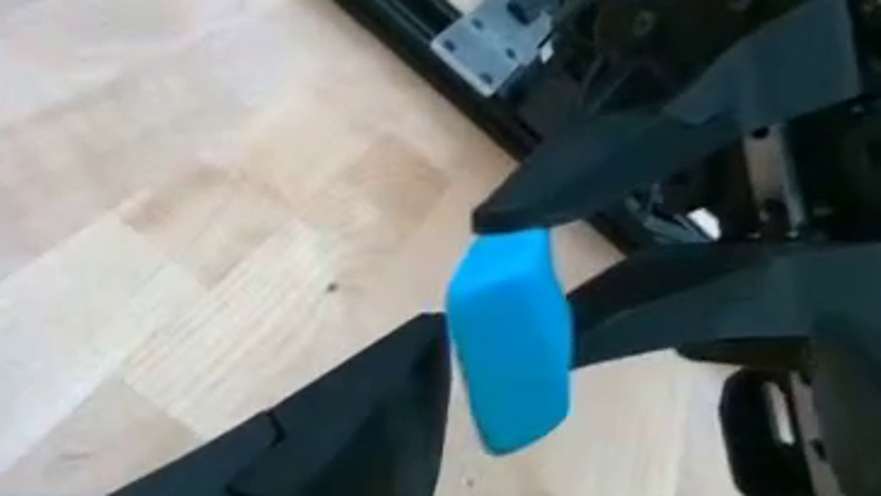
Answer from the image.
(1) Teleop check: in the wrist view, should I jog up or down to line up with the light-blue eraser-like block at 507,303, and how far? (Unit: m) A rough figure will do.
Solution: 0.01 up
(2) In this wrist-cam shot, is the light-blue eraser-like block at 507,303 on the left or the right side of the fingers?
Solution: left
